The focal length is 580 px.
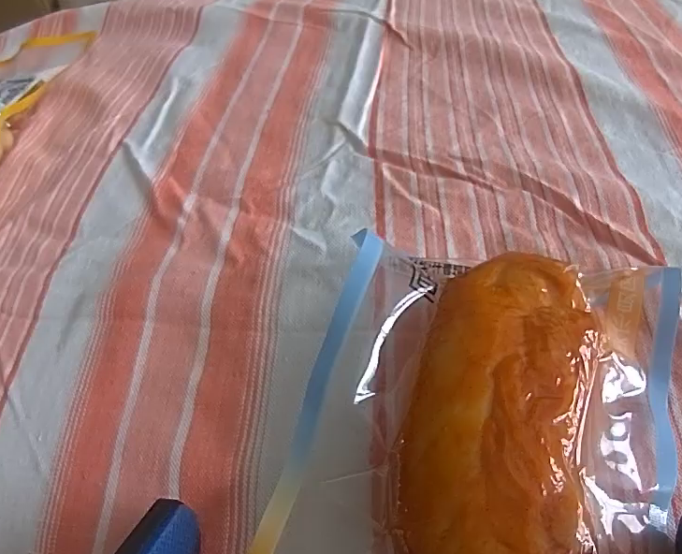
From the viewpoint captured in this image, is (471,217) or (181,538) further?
(471,217)

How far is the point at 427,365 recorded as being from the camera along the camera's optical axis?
11.0cm

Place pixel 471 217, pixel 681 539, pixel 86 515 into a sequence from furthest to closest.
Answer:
1. pixel 471 217
2. pixel 86 515
3. pixel 681 539

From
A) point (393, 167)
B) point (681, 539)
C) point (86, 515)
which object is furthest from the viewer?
point (393, 167)

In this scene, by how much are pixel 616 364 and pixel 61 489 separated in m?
0.130

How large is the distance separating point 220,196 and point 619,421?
13.3 centimetres

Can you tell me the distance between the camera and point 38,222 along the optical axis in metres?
0.192

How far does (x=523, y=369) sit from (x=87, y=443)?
0.101 m

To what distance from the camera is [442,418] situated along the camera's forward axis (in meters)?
0.098

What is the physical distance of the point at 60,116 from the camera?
24.8cm

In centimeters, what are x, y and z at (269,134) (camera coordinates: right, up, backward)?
(-2.6, 5.1, -20.2)

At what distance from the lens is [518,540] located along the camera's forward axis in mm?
82

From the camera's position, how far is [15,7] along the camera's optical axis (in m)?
2.167

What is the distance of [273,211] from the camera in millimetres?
172

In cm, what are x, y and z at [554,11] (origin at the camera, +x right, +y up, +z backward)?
(10.3, 14.0, -26.1)

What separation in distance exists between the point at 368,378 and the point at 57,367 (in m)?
0.086

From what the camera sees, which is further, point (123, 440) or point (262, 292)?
point (262, 292)

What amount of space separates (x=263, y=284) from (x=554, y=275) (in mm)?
73

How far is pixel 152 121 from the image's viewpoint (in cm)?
22.5

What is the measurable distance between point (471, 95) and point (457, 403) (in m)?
0.141

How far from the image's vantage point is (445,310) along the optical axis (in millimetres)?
116

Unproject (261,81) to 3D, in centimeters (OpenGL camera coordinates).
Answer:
(-3.5, 8.2, -23.3)
